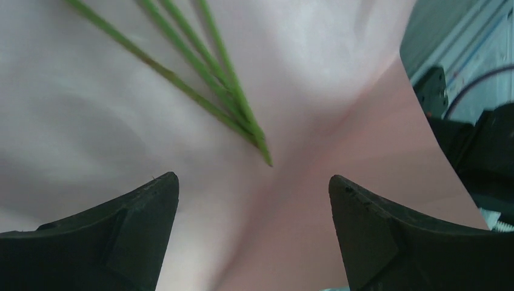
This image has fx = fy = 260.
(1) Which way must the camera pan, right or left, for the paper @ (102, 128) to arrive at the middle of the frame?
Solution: left
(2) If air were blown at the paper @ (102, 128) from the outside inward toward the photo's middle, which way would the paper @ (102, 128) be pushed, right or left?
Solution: right
